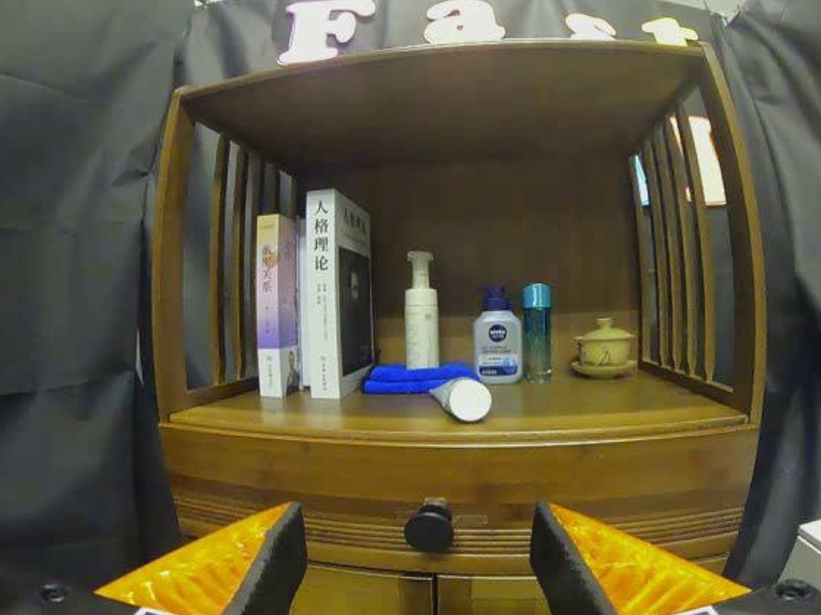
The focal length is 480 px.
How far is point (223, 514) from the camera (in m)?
0.382
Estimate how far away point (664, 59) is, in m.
0.371
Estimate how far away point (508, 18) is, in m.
1.471
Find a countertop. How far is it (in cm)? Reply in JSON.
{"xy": [623, 405], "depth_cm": 43.5}
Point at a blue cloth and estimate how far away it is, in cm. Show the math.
Position in the image: (414, 377)
Edge pixels: (364, 381), (477, 375)
Apparent size = sqrt((477 - 364)**2 + (381 - 375)**2) = 113 px
Real size ~ 13.3 cm
Distance = focal length * real size / apparent size = 480 * 13.3 / 113 = 56.5 cm
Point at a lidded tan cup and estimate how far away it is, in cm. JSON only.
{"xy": [605, 347], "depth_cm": 57.9}
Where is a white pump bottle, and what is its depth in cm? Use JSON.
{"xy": [422, 310], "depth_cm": 61.6}
